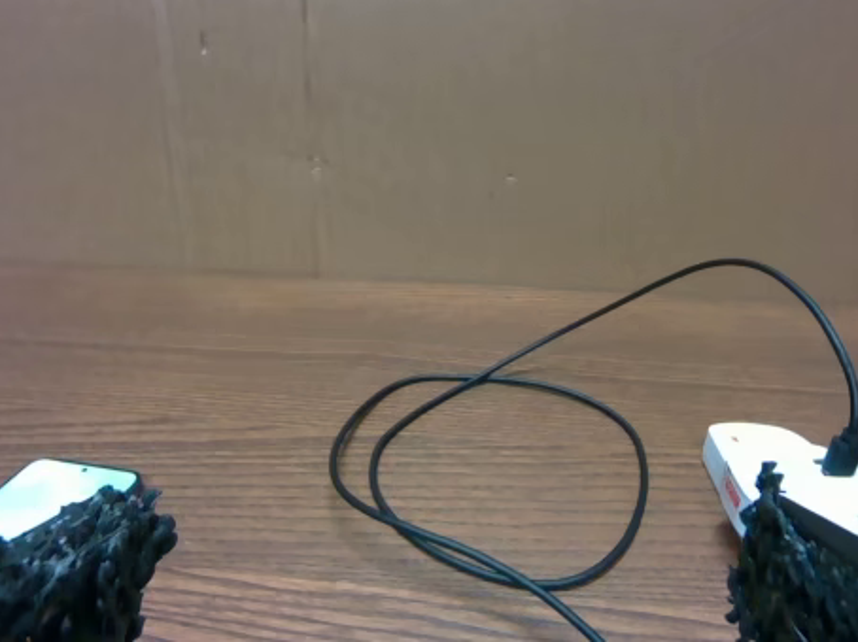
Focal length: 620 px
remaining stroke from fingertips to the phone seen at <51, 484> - 20.0 centimetres.
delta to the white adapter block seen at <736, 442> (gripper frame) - Right by 16.9 centimetres, down by 16.0 centimetres, forward by 22.8 centimetres.
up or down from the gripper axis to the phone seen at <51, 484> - Down.
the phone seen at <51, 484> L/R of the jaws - Left.
